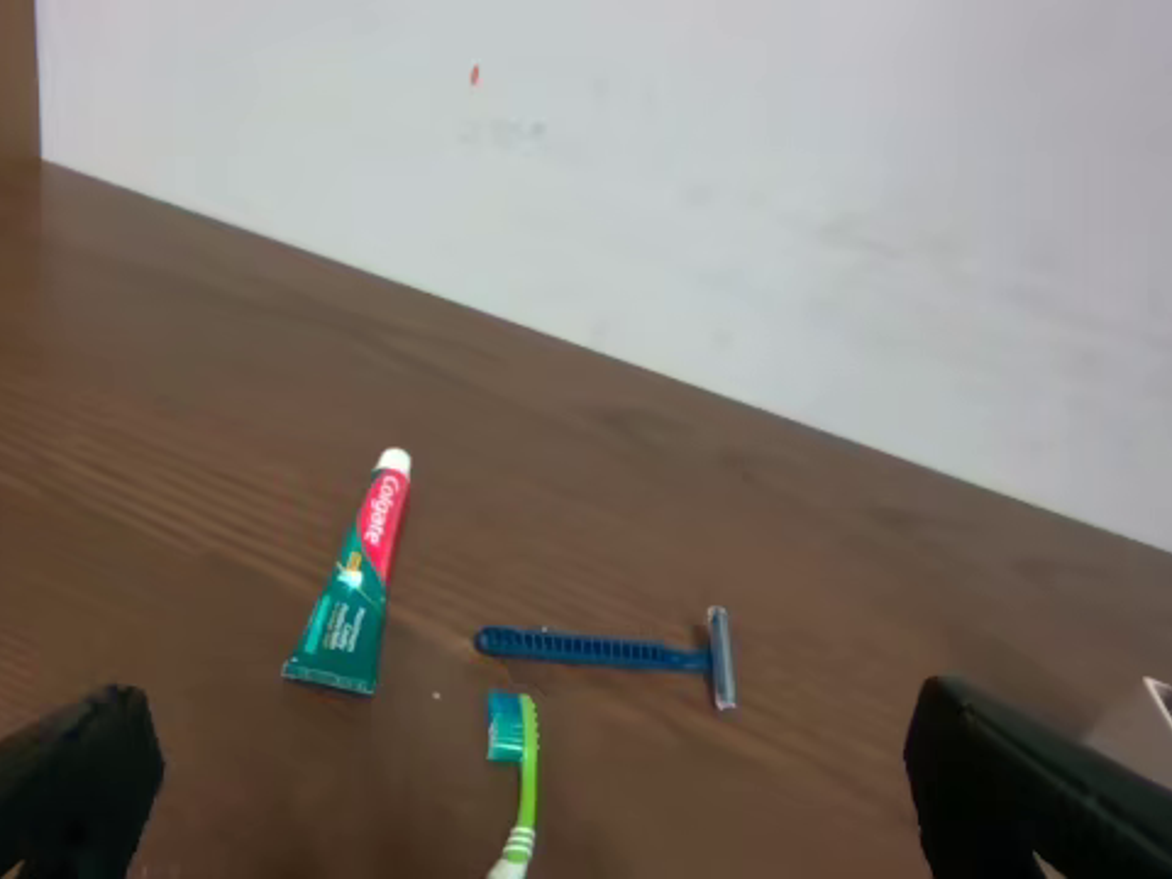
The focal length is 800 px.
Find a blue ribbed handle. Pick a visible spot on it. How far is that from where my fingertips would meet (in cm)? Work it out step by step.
Where the fingertips would meet: pixel (506, 722), depth ≈ 9.5 cm
Blue ribbed handle: pixel (504, 643), depth ≈ 33.1 cm
Forward = object depth − fingertip depth = 33.1 − 9.5 = 23.6 cm
Right of the fingertips ≈ -0.3 cm
Down from the fingertips ≈ 5.0 cm
Distance = √(forward² + right² + down²) = √(23.6² + (-0.3)² + 5.0²) = 24.1 cm
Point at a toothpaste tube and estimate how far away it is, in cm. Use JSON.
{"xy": [330, 660], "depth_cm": 29.6}
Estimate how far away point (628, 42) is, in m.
0.521
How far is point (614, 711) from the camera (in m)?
0.323
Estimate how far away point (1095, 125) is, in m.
0.480
